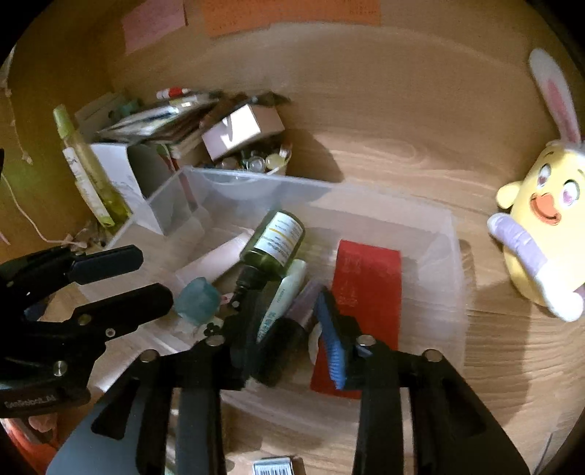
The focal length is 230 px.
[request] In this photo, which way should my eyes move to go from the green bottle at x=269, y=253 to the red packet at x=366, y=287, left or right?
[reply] Right.
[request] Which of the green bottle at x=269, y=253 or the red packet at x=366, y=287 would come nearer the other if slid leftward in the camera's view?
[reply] The red packet.
